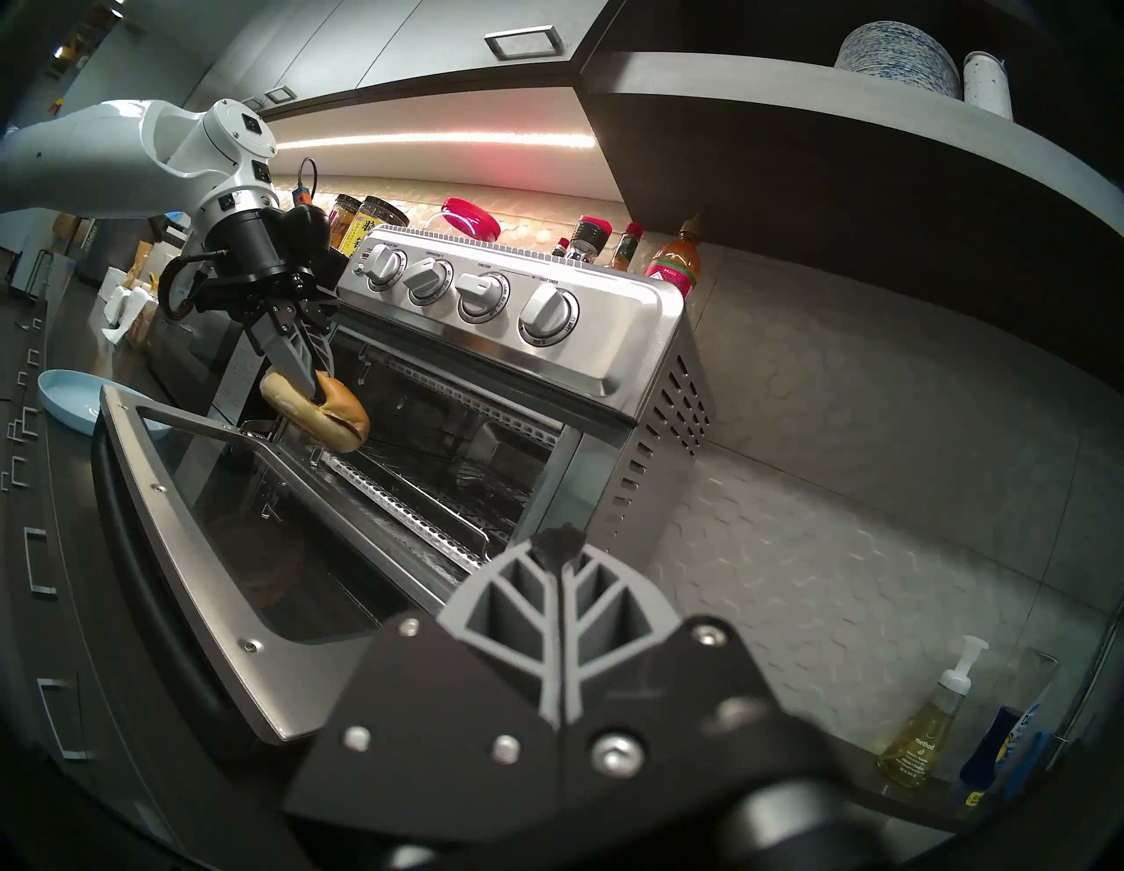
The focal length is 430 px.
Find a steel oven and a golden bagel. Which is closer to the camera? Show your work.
Steel oven: pixel (607, 341), depth ~ 30.6 cm
Golden bagel: pixel (341, 413), depth ~ 34.5 cm
Comparison: 30.6 < 34.5
Closer: steel oven
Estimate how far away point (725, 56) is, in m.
0.416
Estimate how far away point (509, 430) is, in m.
0.366
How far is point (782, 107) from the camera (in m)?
0.380
